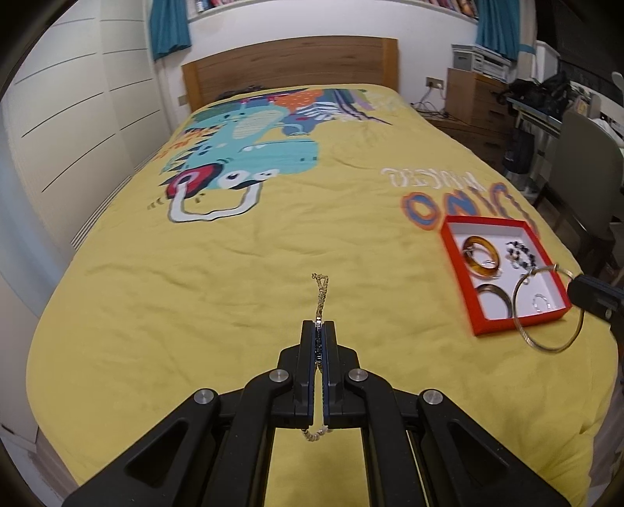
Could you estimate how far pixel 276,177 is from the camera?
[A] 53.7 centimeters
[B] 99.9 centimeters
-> [A] 53.7 centimeters
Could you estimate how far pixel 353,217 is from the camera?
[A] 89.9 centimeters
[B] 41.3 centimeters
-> [B] 41.3 centimeters
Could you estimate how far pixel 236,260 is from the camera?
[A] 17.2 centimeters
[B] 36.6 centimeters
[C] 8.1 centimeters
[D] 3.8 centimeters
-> [B] 36.6 centimeters
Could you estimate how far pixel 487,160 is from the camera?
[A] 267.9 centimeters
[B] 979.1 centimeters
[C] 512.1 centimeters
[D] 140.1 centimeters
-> [D] 140.1 centimeters
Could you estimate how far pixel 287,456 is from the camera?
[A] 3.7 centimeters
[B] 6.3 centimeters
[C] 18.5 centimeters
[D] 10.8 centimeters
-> [C] 18.5 centimeters
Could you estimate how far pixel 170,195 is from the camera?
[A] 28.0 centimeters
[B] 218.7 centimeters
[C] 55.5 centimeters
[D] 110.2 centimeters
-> [C] 55.5 centimeters
